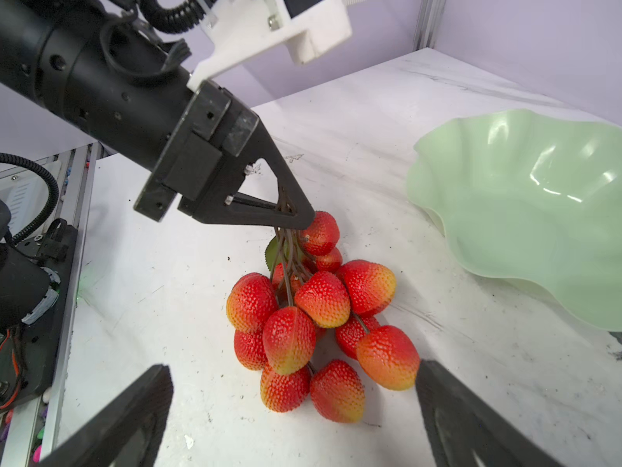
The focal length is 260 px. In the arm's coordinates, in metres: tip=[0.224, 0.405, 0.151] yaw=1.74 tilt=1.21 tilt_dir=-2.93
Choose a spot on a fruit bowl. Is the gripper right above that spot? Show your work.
Fruit bowl: at (542, 195)
Spot straight below the gripper: (308, 428)
Offset right in the image ≈ 0.267 m
Offset up in the image ≈ 0.187 m
Image right, in the arm's axes = (cos(yaw), sin(yaw)) = (cos(1.74), sin(1.74)) = (-0.168, 0.986)
Image up, in the arm's axes = (-sin(yaw), cos(yaw)) = (-0.986, -0.168)
Move = offset right × image right + offset up × image up = 0.267 × (-0.168, 0.986) + 0.187 × (-0.986, -0.168) = (-0.229, 0.232) m
Goal = tip + move = (0.224, 0.405) + (-0.229, 0.232) = (-0.005, 0.637) m
Length of the move = √((-0.229)² + 0.232²) = 0.326 m
Lined up (within 0.02 m)? 0.326 ≥ 0.02, so no
